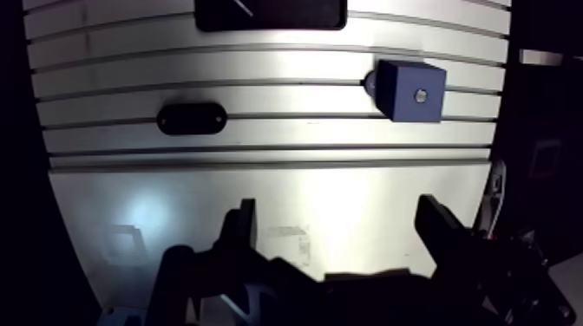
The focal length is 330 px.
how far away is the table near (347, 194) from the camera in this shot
It's 52.9 centimeters away.
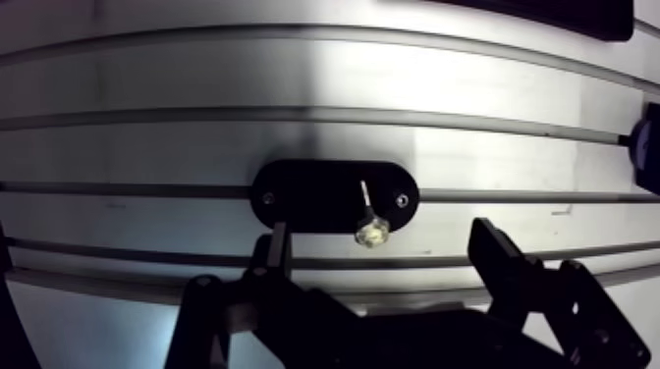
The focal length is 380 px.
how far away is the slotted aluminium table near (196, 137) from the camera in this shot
It's 22.4 centimeters away.
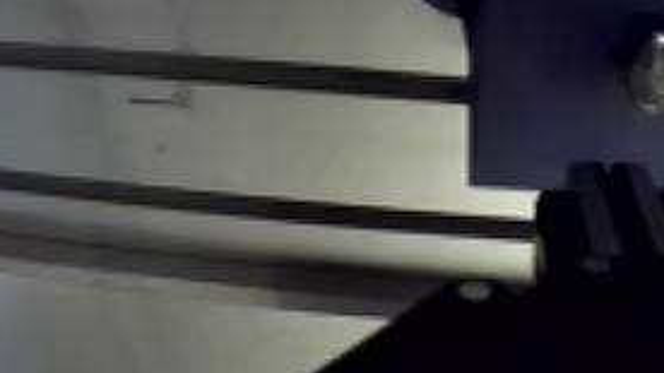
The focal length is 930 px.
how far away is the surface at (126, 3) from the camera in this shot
It's 27.2 centimeters away.
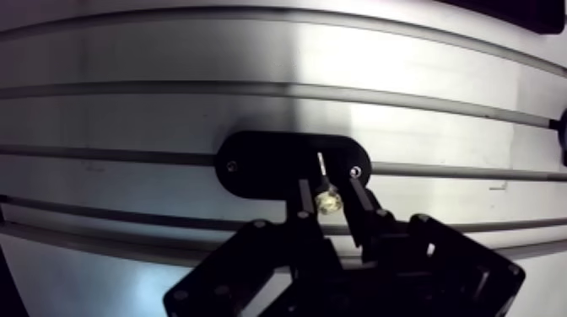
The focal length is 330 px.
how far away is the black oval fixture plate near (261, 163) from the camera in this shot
It's 20.9 centimeters away.
